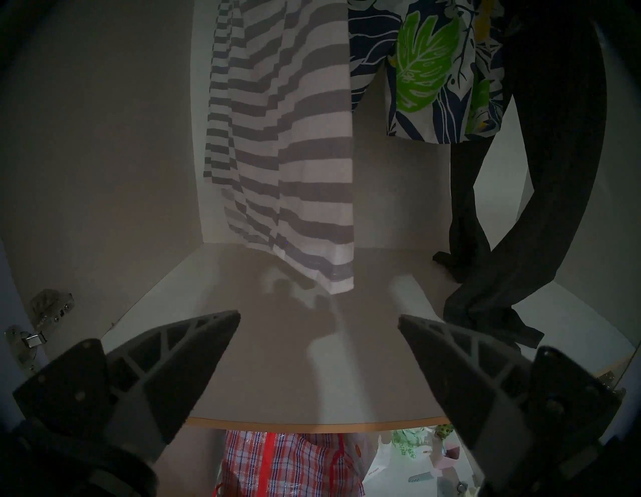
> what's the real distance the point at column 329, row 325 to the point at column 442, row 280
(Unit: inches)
Straight line: 12.3 in.
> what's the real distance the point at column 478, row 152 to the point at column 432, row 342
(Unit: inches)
Straight line: 19.9 in.
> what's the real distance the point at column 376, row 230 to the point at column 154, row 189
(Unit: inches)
Straight line: 22.1 in.
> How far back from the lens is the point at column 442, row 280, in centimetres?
Depth: 54.0 cm.
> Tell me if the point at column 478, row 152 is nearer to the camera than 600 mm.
yep
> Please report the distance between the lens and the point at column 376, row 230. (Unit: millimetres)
That's 706 mm.
